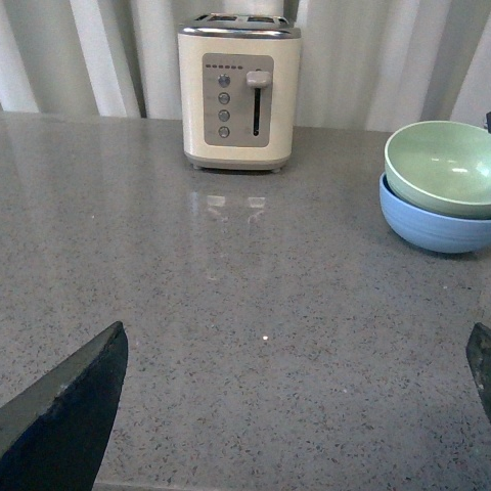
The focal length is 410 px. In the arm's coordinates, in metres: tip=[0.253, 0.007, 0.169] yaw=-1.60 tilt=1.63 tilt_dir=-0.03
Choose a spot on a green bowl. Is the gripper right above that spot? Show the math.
Green bowl: pixel (452, 169)
Spot straight below the gripper: below the image
Error right in the image ≈ 0.213 m
Error up in the image ≈ 0.360 m
Image right, in the arm's axes = (cos(yaw), sin(yaw)) = (cos(-1.60), sin(-1.60)) = (-0.029, -1.000)
Image up, in the arm's axes = (-sin(yaw), cos(yaw)) = (1.000, -0.029)
Move = error right * image right + error up * image up = 0.213 * (-0.029, -1.000) + 0.360 * (1.000, -0.029) = (0.354, -0.223) m
Target = tip + move = (0.253, 0.007) + (0.354, -0.223) = (0.607, -0.216) m
Distance to move = sqrt(0.354^2 + (-0.223)^2) = 0.418 m
Lined up (within 0.02 m)? 0.418 >= 0.02, so no
